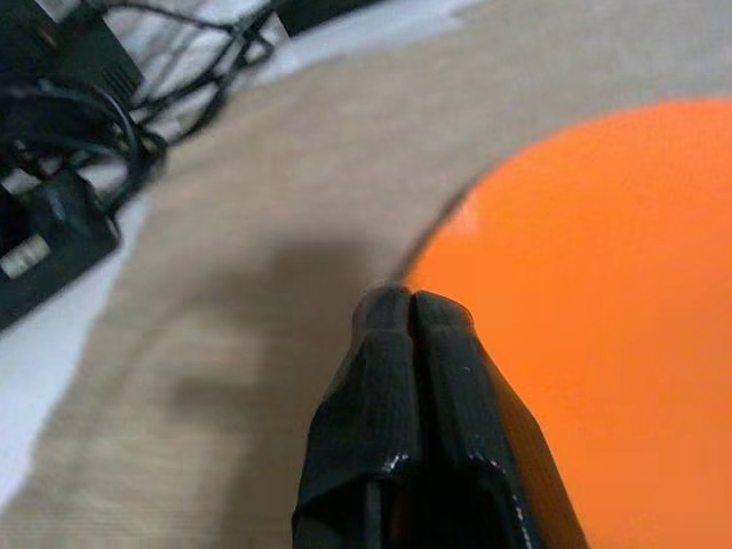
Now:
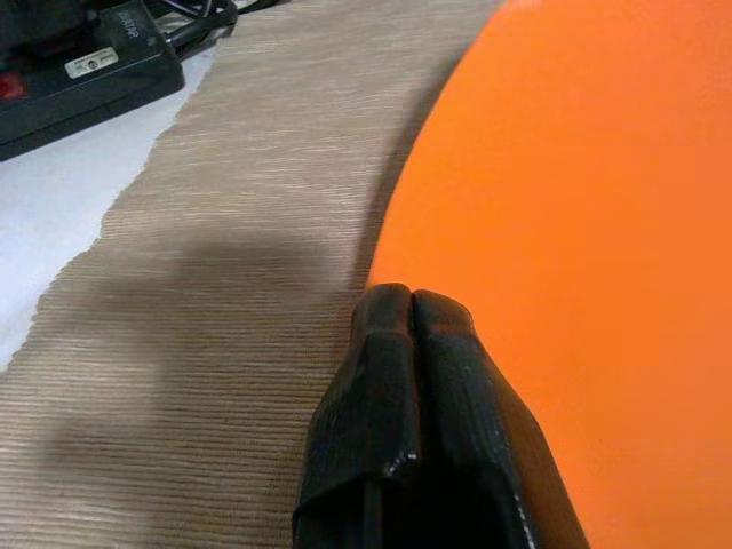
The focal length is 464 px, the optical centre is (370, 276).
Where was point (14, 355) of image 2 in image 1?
out of view
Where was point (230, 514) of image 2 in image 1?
out of view
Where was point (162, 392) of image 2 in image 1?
out of view
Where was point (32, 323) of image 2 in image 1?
out of view
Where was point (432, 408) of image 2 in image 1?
on the gripper
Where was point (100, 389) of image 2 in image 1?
out of view
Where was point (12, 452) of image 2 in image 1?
out of view
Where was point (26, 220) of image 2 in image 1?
out of view
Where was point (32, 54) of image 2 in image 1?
out of view
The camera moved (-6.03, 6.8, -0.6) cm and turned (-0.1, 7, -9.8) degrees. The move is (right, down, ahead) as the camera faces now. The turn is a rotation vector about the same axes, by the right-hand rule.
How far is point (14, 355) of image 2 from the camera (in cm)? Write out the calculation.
Match in image 1: out of view, so can't triangulate
Estimated depth ≈ 14.7 cm
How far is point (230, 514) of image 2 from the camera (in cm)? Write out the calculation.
Match in image 1: out of view, so can't triangulate
Estimated depth ≈ 10.5 cm
